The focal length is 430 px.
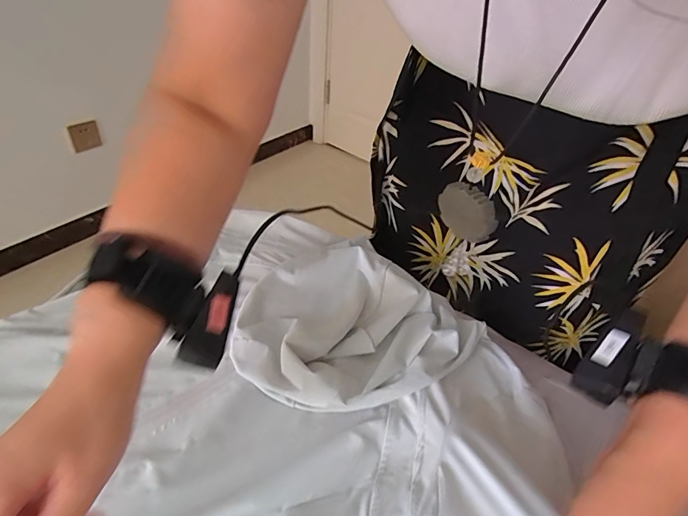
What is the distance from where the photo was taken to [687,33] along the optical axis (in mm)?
210

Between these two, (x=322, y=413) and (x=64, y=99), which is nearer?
(x=322, y=413)

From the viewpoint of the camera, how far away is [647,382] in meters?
0.288

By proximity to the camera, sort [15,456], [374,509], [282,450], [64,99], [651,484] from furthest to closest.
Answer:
[64,99] → [282,450] → [374,509] → [651,484] → [15,456]

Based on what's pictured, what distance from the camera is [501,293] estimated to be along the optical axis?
22.71 inches

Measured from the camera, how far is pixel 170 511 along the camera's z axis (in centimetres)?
32.3

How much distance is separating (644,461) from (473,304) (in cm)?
36.1

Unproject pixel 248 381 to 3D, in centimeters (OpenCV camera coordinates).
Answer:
(-9.2, 11.9, 41.0)

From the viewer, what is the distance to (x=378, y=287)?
518 millimetres

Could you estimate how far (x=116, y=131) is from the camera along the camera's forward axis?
1.460 meters

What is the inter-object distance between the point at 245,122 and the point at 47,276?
145.2 cm

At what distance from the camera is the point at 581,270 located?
0.496 m

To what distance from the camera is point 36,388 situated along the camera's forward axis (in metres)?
0.391

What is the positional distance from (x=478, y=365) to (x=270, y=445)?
244 millimetres

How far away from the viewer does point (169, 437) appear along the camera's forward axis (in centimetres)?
36.6

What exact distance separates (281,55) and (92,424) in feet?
0.849

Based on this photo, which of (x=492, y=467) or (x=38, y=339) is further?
(x=38, y=339)

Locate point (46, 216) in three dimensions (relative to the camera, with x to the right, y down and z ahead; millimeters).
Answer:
(-948, -133, 1354)

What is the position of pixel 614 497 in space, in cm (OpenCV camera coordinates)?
(16.1, 14.3, 25.3)

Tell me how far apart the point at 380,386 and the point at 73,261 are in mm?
1439

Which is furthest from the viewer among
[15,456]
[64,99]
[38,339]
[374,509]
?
[64,99]

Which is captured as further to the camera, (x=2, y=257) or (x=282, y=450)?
(x=2, y=257)

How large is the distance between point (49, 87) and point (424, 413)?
135.2cm
